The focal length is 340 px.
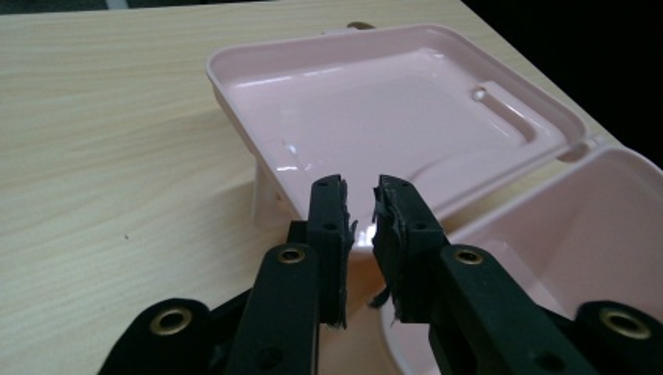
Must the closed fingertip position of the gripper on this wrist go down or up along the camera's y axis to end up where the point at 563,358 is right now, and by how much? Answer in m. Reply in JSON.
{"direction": "down", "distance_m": 0.017}

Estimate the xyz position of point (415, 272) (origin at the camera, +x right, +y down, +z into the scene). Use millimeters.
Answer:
(19, 19, 77)

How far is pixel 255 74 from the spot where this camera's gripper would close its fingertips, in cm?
14.8

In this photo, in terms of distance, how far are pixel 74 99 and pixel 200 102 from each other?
0.100m

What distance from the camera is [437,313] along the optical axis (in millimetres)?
74

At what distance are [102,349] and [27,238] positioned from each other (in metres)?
0.090

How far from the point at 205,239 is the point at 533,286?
0.272 metres

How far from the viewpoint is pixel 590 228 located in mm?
245

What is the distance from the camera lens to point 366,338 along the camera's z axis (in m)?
0.234

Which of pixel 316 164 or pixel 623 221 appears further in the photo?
pixel 623 221

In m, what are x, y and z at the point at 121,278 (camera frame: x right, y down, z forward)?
(-0.135, 0.059, 0.216)

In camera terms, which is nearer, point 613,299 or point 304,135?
point 304,135

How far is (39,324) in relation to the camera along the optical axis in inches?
7.63

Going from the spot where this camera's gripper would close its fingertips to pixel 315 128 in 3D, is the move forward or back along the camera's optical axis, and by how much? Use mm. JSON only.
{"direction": "forward", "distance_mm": 95}

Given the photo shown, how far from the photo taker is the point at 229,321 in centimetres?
6.4

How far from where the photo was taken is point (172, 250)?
23.4cm

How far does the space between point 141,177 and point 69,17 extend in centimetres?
21.1

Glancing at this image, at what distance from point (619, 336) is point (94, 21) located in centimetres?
44.7

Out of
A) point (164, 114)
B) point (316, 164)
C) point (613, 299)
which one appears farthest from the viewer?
point (164, 114)

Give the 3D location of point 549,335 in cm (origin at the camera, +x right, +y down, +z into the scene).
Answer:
(3.4, 2.3, 5.2)

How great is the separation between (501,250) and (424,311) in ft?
0.816

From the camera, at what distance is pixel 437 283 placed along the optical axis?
74 mm

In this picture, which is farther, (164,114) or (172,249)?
(164,114)

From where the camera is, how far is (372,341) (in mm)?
235

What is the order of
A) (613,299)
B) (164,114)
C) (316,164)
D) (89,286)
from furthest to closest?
(164,114) > (613,299) > (89,286) > (316,164)

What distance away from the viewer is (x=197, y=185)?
266mm

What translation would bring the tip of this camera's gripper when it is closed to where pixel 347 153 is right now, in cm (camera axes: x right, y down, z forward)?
(0.0, -2.7, 8.6)
